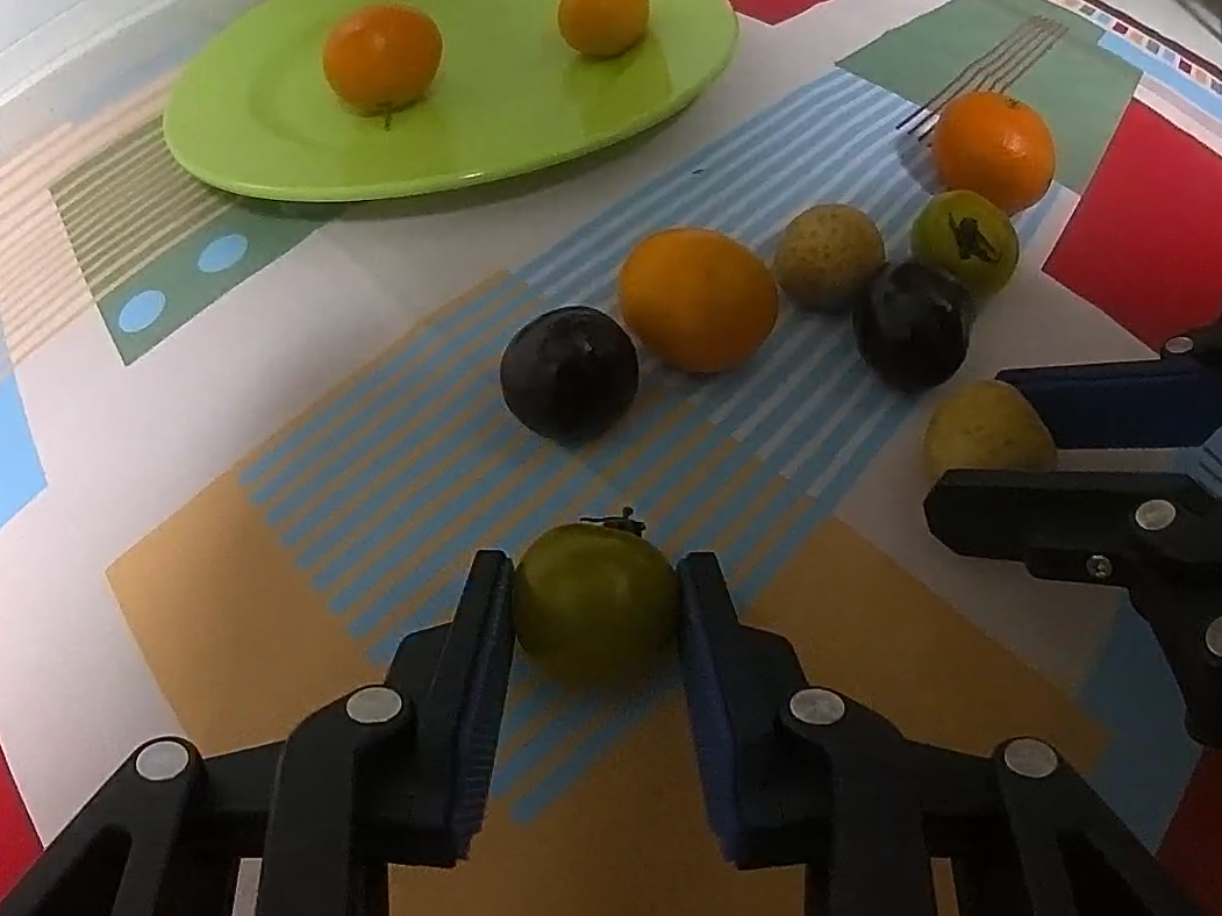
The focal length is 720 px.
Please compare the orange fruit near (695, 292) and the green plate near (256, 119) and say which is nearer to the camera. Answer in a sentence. Looking at the orange fruit near (695, 292) and the green plate near (256, 119), the camera sits closer to the orange fruit.
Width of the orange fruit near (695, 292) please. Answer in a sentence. Side to side, the width of the orange fruit near (695, 292) is about 3.4 cm.
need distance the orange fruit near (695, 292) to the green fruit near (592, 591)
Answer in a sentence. The estimated distance from the green fruit near (592, 591) to the orange fruit near (695, 292) is 6.7 cm.
